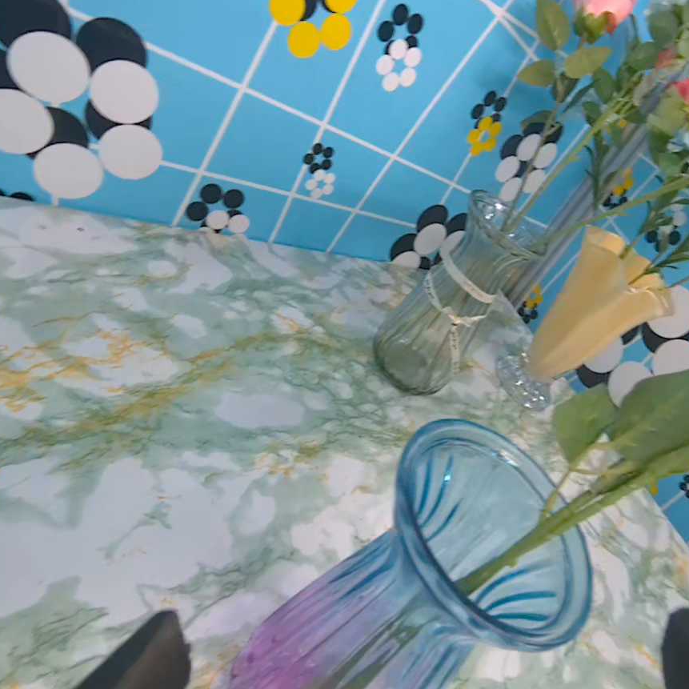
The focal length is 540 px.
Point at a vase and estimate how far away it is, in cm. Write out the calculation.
Location: (440, 321)
Opposite edges: (396, 385), (503, 229)
Size in the image = √((503 - 396)² + (385 - 229)²) = 189 px
True size ≈ 21.3 cm
Depth = focal length × true size / size in the image = 540 × 21.3 / 189 = 60.9 cm
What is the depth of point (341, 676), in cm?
26.0
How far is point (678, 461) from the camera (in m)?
0.251
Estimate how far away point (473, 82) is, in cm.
67.6
